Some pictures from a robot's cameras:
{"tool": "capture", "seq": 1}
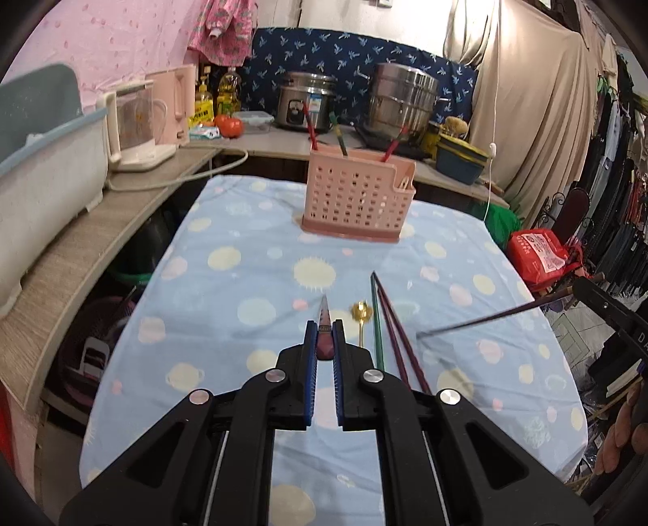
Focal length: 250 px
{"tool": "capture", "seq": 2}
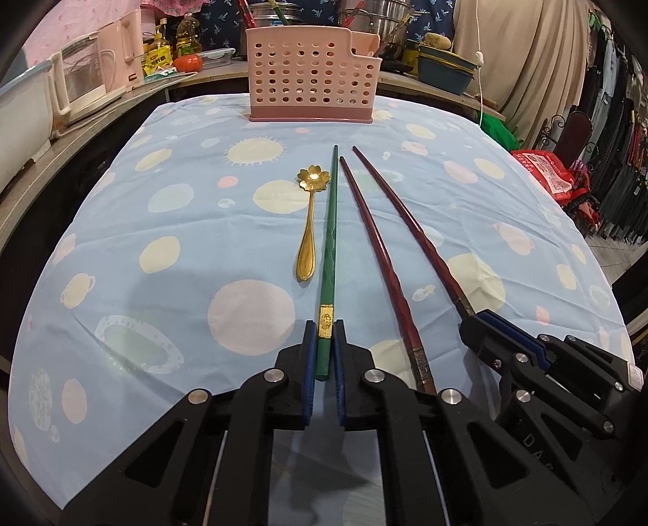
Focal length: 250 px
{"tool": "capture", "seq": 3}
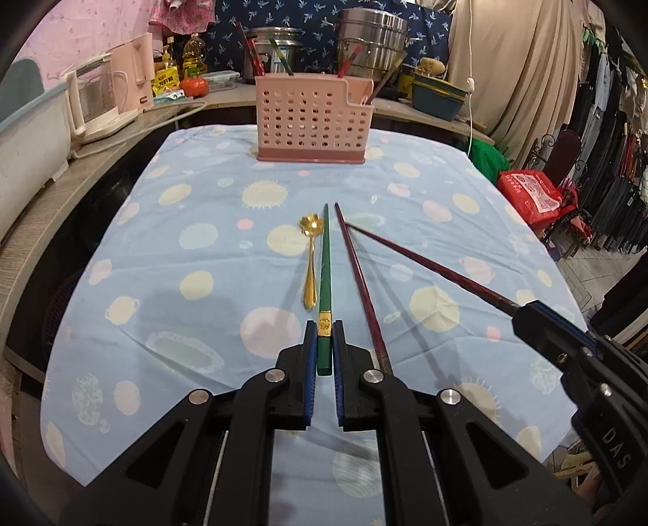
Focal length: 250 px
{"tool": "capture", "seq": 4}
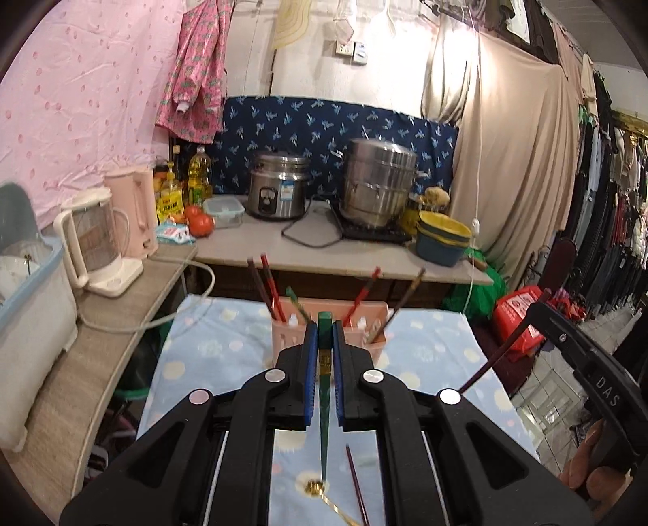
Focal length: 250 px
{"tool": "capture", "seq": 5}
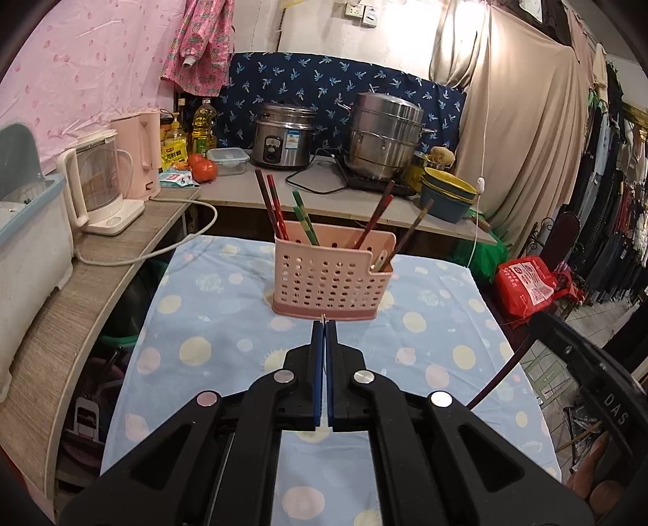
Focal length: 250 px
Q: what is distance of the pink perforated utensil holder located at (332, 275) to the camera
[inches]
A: 14 inches.
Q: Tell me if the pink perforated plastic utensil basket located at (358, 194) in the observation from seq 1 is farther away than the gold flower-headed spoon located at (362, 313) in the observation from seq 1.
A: Yes.
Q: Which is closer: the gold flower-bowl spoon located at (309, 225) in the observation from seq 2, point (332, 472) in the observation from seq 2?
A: Point (332, 472) in the observation from seq 2.
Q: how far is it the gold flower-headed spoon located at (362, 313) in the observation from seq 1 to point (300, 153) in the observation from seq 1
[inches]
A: 22 inches.
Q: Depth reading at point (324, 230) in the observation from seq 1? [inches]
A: 17 inches.
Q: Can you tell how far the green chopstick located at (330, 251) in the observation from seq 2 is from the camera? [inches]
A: 6 inches.
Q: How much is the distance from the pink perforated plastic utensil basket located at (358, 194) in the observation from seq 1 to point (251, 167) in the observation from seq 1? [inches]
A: 21 inches.
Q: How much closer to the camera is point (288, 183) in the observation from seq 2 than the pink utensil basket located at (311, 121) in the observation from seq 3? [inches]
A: 5 inches.
